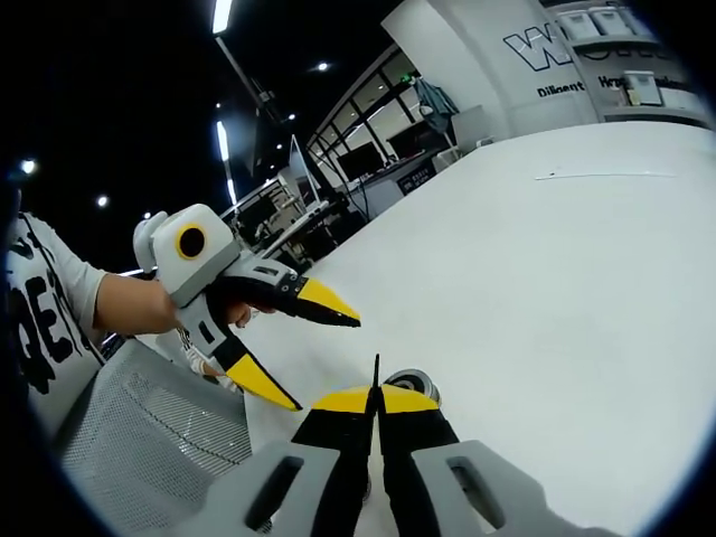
From the viewpoint of this shot, is the surface at <435, 120> under 100 cm away? -> No.
how far apart the surface at <530, 275> and the surface at <260, 286>
Measure in centimeters. No need to be exact. Answer in a sentence. -> Between the surface at <530, 275> and the surface at <260, 286>, the distance is 23 cm.
Tell me if the surface at <324, 347> is nearer to the camera than 59 cm. -> Yes.
